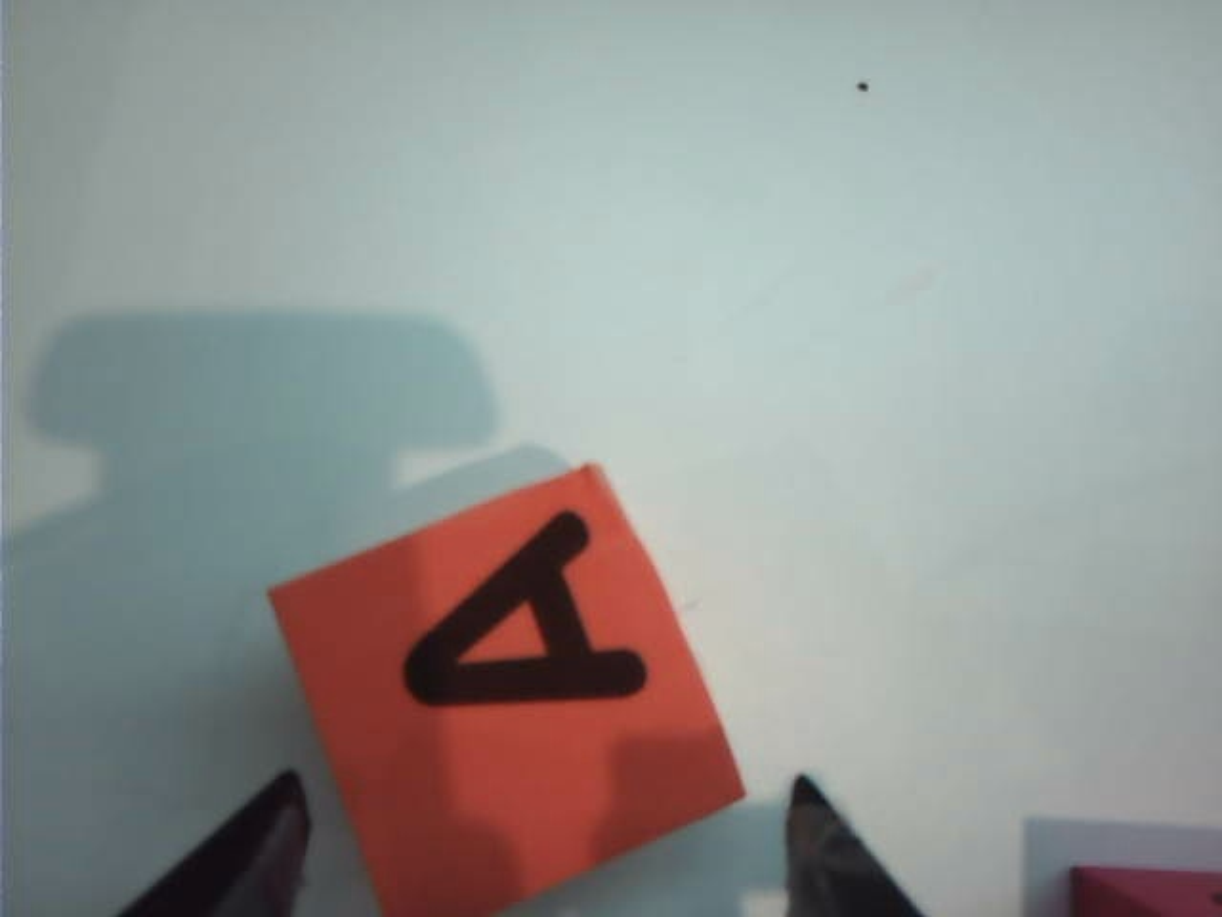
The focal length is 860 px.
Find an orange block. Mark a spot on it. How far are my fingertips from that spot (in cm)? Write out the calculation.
Where the fingertips would meet: at (542, 808), depth: about 9.5 cm
Orange block: at (516, 715), depth: about 11.3 cm
Forward = object depth - fingertip depth = 11.3 - 9.5 = 1.8 cm
Right of the fingertips: about -0.5 cm
Down from the fingertips: about -0.5 cm
Total distance = sqrt(forward^2 + right^2 + down^2) = sqrt(1.8^2 + (-0.5)^2 + (-0.5)^2) = 1.9 cm
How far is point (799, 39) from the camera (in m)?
0.185
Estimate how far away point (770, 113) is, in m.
0.182
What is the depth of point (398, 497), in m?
0.167
